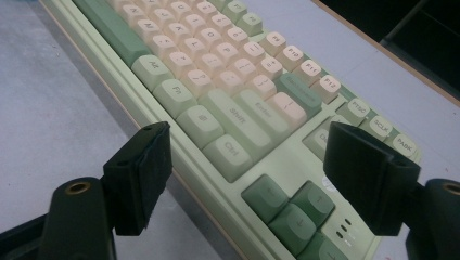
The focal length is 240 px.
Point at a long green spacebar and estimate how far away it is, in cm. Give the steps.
Position in the image: (120, 36)
Opposite edges: (102, 35), (121, 18)
Span in the image = sqrt((121 - 102)^2 + (35 - 18)^2) = 25 px
True span: about 1.7 cm
Distance from the camera = focal length * true span / span in the image = 240 * 1.7 / 25 = 16.3 cm
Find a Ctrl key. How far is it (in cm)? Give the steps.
Position in the image: (224, 152)
Opposite edges: (214, 140), (242, 173)
Span in the image = sqrt((242 - 214)^2 + (173 - 140)^2) = 43 px
True span: about 2.2 cm
Distance from the camera = focal length * true span / span in the image = 240 * 2.2 / 43 = 12.3 cm
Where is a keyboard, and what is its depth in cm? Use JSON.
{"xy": [199, 70], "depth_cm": 15.0}
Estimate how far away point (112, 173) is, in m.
0.064
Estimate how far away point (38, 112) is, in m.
0.131
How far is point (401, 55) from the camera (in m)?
1.360
